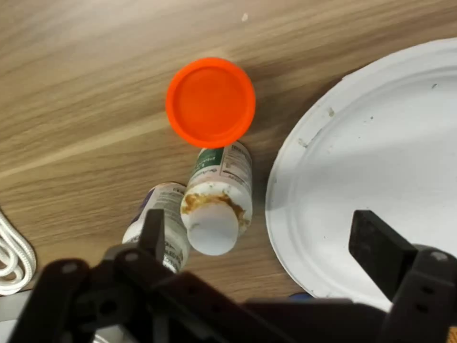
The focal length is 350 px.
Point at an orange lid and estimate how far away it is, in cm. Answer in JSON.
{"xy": [211, 92], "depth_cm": 19.5}
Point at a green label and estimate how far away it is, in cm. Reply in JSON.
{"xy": [209, 158], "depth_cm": 22.3}
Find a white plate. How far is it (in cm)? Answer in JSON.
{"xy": [387, 151], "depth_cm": 24.3}
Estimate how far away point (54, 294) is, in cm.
9.5
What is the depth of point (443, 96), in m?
0.222
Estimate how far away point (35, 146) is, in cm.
28.8
